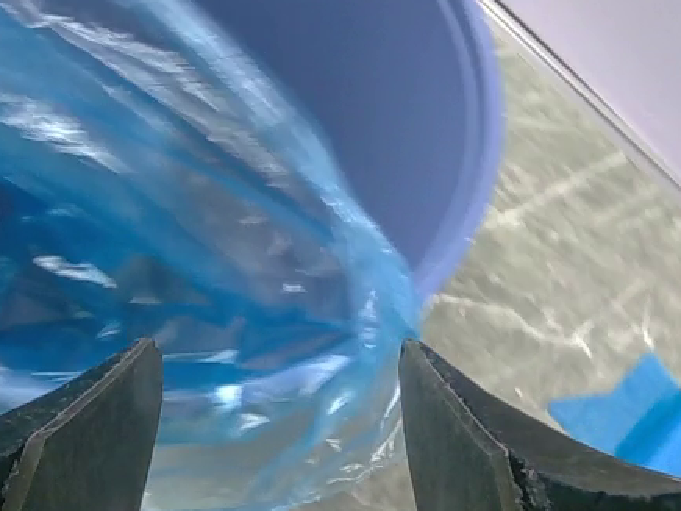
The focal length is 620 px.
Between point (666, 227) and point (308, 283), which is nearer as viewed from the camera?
point (308, 283)

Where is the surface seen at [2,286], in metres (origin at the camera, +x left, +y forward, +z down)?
(0.145, 0.253, 0.013)

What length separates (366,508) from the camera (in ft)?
1.41

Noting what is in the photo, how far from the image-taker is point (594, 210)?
58.5 centimetres

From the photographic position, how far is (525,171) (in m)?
0.58

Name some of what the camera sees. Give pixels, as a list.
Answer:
- film [181,374]

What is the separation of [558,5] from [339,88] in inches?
16.59

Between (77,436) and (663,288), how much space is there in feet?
1.93

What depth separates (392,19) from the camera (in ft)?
0.88

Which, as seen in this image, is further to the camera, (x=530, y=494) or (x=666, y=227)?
(x=666, y=227)

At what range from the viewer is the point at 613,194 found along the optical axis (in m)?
0.60

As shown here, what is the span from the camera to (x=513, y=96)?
1.996 ft

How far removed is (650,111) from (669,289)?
0.18 m

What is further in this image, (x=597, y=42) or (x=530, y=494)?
(x=597, y=42)

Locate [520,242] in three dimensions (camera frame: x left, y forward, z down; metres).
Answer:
(-0.157, 0.548, -0.011)

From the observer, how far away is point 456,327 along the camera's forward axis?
1.641 ft

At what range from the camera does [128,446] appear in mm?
116

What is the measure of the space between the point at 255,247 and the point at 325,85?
0.14m
